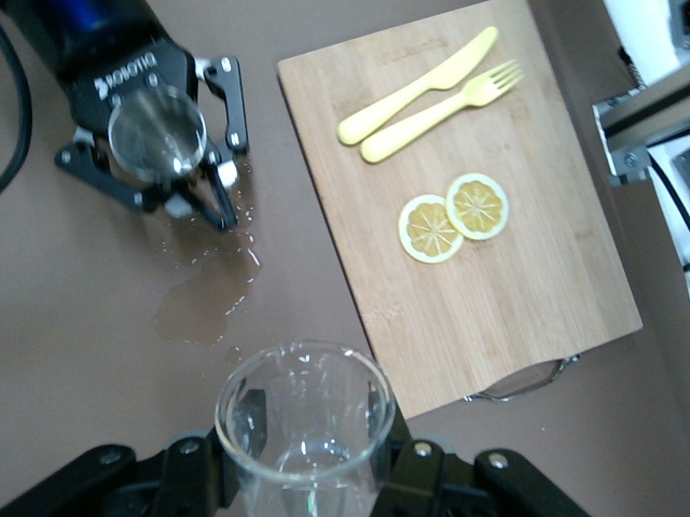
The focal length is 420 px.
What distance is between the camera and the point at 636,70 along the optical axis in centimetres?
38.6

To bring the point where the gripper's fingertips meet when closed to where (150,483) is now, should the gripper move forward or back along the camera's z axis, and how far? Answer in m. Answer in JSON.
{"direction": "back", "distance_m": 0.059}

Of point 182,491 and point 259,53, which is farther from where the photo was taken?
point 259,53

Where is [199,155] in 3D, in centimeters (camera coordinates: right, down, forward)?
(-7.9, -5.6, 22.3)

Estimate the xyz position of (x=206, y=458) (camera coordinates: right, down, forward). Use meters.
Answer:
(-0.037, 0.052, 0.108)

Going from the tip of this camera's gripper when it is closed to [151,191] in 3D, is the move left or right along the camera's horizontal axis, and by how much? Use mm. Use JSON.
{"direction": "left", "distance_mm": 105}

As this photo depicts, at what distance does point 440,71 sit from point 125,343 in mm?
360

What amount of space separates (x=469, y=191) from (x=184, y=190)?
0.230 metres

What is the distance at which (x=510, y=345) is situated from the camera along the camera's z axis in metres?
0.361

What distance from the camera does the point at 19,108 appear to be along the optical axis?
0.360 metres

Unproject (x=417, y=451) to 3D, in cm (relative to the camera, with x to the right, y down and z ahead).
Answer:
(1.9, 5.2, 11.3)

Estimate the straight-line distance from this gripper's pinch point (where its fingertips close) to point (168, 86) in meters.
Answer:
0.186

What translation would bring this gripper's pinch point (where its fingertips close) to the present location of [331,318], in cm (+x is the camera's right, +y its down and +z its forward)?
(-0.4, -0.9, 20.5)

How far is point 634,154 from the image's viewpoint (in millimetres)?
383

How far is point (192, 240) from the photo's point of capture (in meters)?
0.364

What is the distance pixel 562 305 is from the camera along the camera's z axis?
0.365 metres

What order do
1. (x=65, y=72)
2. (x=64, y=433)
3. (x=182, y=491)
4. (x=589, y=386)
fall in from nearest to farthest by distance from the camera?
(x=182, y=491)
(x=65, y=72)
(x=64, y=433)
(x=589, y=386)

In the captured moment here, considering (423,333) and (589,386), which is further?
(589,386)

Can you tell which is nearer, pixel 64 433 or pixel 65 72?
pixel 65 72

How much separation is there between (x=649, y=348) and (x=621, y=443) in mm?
91

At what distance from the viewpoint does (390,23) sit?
0.383m

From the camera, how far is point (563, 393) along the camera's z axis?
1.244 feet

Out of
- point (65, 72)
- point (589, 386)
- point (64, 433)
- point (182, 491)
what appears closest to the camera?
point (182, 491)

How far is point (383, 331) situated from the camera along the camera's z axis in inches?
13.94

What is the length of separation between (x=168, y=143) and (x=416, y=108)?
8.59 inches

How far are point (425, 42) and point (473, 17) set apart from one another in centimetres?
5.1

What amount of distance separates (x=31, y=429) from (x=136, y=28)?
33.2 centimetres
